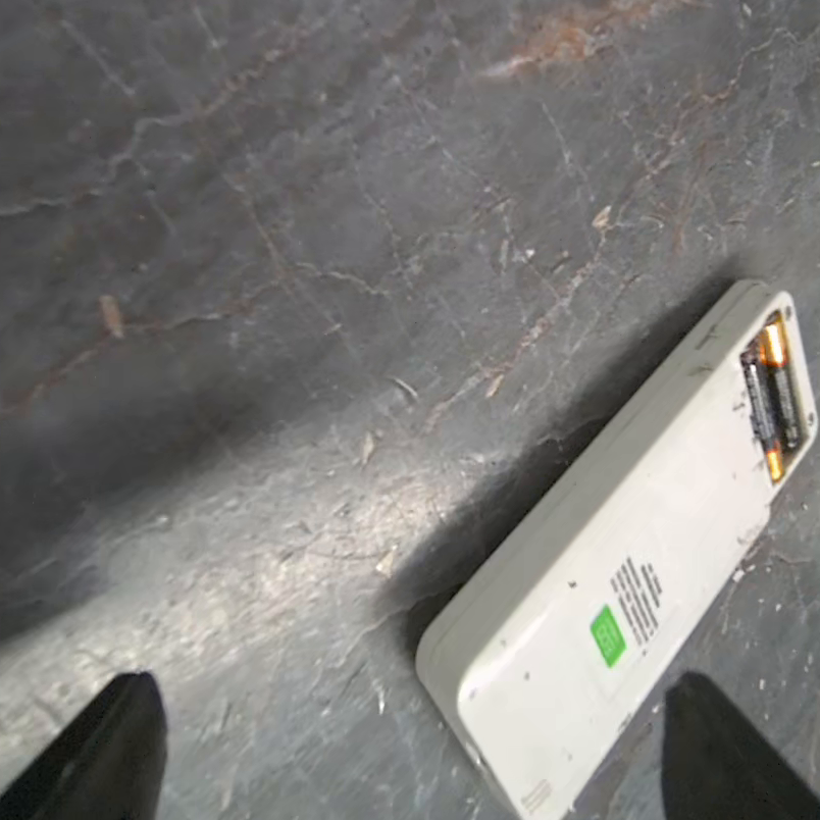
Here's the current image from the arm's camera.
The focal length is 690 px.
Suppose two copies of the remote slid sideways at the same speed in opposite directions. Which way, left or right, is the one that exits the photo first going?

right

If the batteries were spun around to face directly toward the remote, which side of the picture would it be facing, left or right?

left

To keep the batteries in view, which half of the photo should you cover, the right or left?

left

